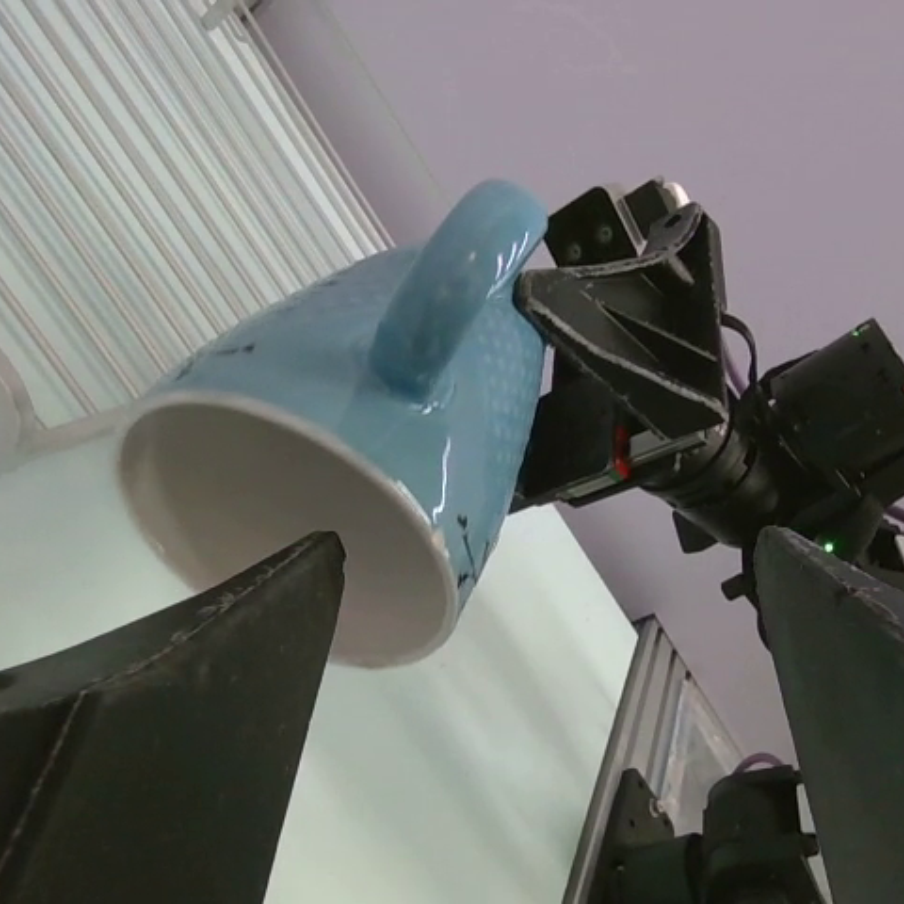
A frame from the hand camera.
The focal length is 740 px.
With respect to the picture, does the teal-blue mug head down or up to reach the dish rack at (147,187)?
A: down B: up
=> B
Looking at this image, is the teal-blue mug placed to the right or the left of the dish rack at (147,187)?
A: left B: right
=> B
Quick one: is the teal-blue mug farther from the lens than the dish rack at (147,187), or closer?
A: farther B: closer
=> B
